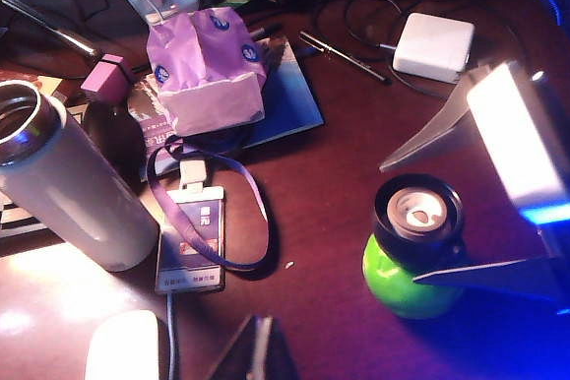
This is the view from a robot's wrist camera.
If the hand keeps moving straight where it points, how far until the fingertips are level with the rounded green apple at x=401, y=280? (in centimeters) About 17.5 centimeters.
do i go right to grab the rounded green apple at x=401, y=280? Yes.
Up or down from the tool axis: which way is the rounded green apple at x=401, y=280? Down.
